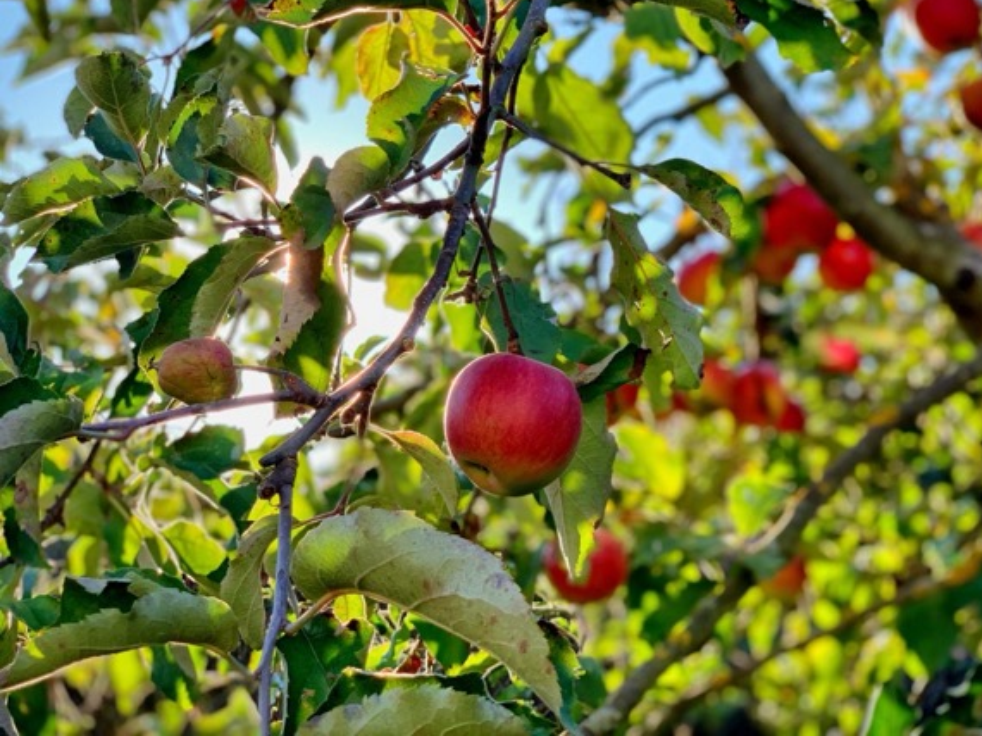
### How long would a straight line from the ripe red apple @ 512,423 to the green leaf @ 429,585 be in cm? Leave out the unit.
11.3

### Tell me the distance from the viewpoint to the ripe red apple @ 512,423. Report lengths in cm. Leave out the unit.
83.2

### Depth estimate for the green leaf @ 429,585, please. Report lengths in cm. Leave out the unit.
74.1

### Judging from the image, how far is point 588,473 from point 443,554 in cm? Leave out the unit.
19.1

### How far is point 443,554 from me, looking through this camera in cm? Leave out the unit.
74.0

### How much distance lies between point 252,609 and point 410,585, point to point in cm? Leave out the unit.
9.4

